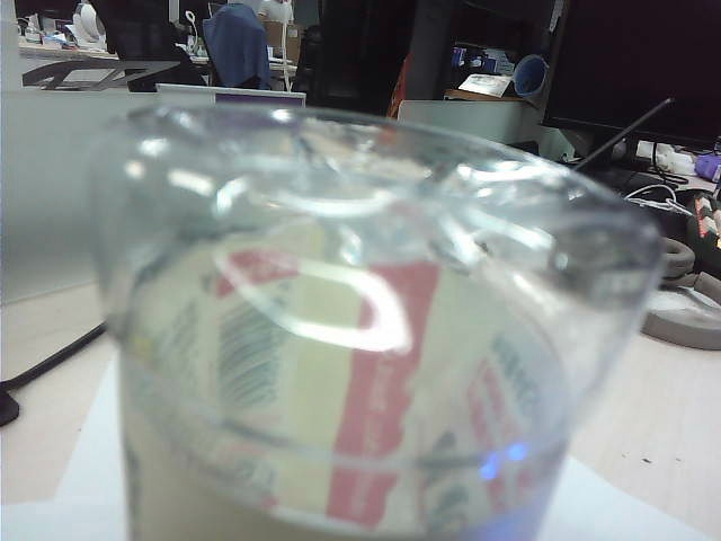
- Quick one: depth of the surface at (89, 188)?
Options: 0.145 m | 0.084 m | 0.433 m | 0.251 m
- 0.433 m
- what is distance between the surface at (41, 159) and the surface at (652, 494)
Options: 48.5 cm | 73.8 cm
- 48.5 cm
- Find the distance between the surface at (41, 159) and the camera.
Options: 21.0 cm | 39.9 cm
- 39.9 cm
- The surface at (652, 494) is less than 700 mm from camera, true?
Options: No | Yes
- Yes
